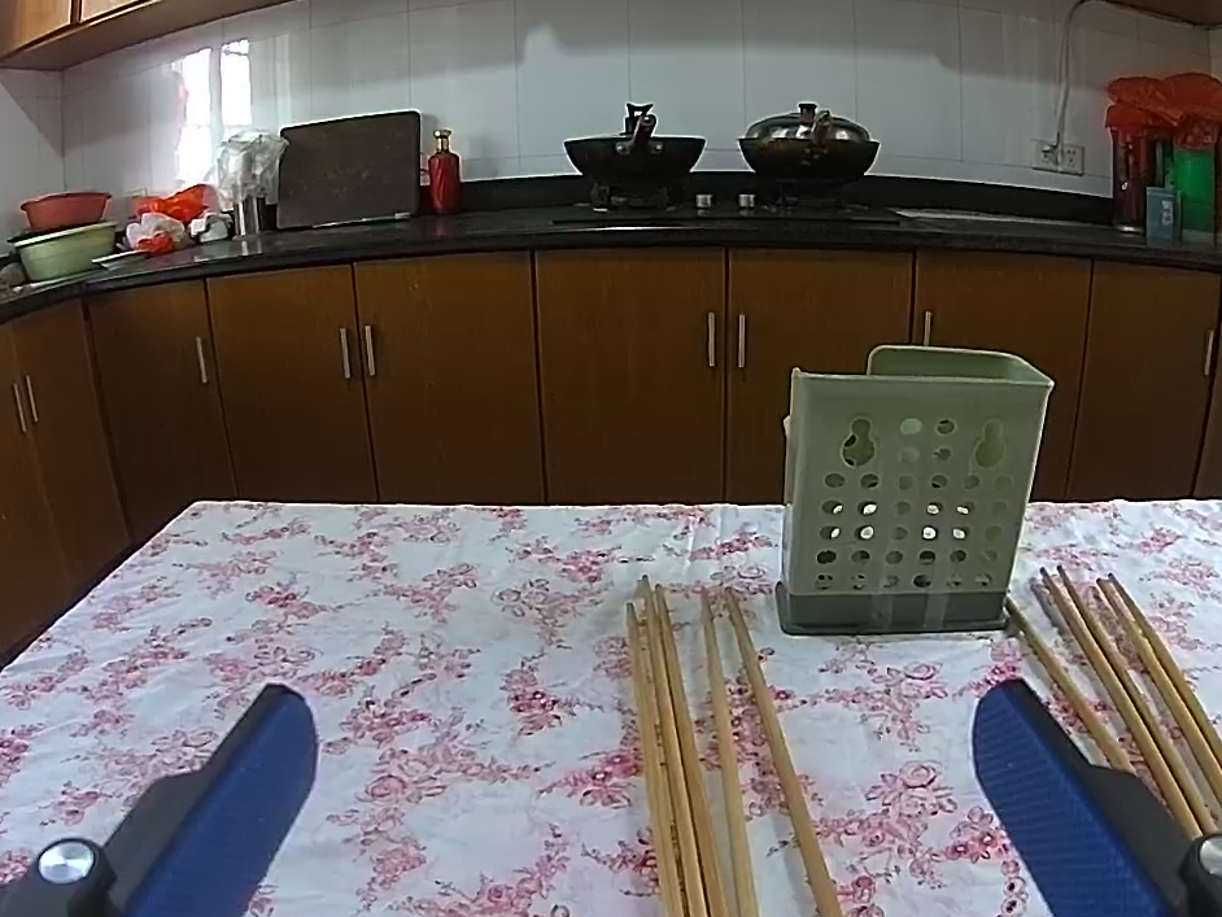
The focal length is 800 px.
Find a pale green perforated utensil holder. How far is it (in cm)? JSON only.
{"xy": [912, 496], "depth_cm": 38.8}
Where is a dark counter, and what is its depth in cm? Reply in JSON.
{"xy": [719, 218], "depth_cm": 155.3}
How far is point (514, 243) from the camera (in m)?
1.513
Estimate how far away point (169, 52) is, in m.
1.871
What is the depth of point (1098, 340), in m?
1.533
